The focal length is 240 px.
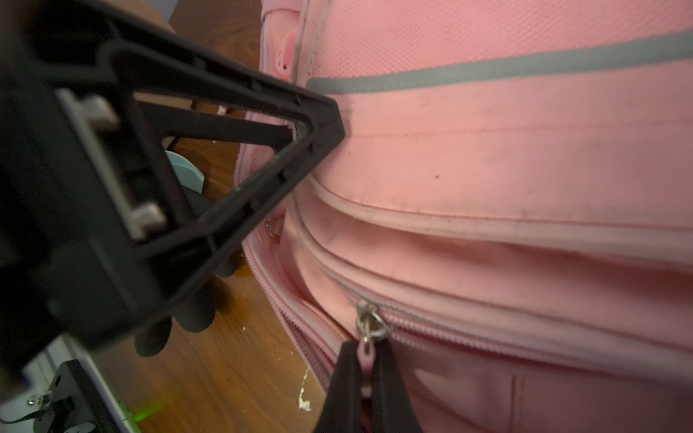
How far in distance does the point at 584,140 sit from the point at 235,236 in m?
0.10

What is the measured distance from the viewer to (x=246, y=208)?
8.5 cm

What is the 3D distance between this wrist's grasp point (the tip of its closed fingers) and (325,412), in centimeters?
3.1

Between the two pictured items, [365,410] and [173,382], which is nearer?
[365,410]

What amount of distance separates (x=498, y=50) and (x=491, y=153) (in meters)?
0.03

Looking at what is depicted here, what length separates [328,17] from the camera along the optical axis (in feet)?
0.38

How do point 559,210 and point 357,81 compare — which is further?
point 357,81

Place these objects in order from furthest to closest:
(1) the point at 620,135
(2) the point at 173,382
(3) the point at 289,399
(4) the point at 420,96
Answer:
(2) the point at 173,382 > (3) the point at 289,399 > (4) the point at 420,96 > (1) the point at 620,135

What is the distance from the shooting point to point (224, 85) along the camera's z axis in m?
0.08

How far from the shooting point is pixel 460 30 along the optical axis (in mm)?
82

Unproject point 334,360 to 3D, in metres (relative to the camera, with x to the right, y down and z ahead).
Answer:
(-0.004, 0.058, 0.104)

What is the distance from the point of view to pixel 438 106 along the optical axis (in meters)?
0.09

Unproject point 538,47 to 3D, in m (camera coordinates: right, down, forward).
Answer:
(0.058, -0.047, 0.072)

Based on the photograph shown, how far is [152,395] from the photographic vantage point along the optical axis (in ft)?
0.70

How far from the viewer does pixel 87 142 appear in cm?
5.4

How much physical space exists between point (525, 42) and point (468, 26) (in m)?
0.02

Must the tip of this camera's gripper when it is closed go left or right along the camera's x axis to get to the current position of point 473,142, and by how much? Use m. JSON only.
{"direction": "right", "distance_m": 0.041}

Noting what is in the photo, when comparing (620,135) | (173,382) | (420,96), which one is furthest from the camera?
(173,382)

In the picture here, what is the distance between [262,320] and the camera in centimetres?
19.7

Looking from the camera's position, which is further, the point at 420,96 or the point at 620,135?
the point at 420,96

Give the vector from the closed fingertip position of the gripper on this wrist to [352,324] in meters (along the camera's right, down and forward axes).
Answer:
(0.003, -0.006, 0.013)

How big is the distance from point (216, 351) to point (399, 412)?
0.19 meters

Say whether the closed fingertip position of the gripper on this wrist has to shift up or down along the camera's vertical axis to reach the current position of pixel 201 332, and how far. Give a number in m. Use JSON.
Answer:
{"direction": "down", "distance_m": 0.045}

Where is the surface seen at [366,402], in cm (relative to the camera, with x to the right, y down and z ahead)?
(0.6, 5.1, 7.1)

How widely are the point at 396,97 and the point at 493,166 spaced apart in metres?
0.05

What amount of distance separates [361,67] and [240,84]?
0.163ft

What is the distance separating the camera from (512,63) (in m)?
0.08
